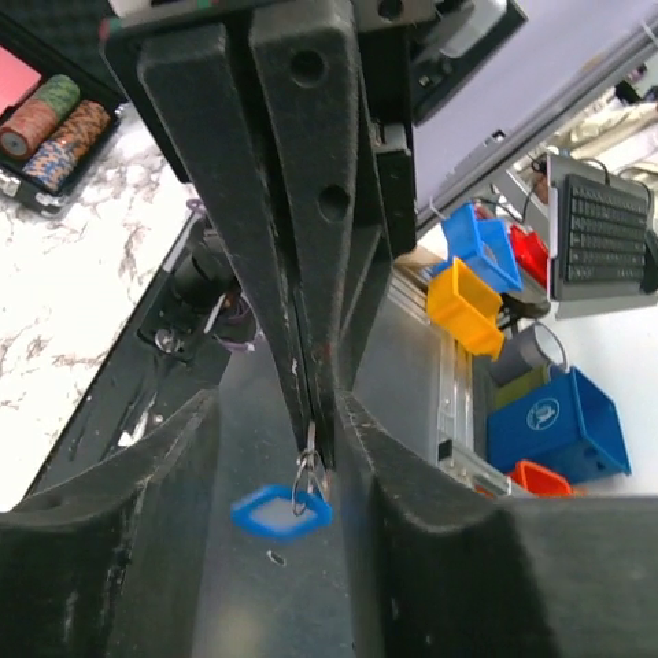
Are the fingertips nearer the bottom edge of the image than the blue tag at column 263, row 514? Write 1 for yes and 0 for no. 0
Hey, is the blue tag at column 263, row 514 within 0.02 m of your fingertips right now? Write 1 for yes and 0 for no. 0
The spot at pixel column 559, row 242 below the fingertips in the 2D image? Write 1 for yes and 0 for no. 0
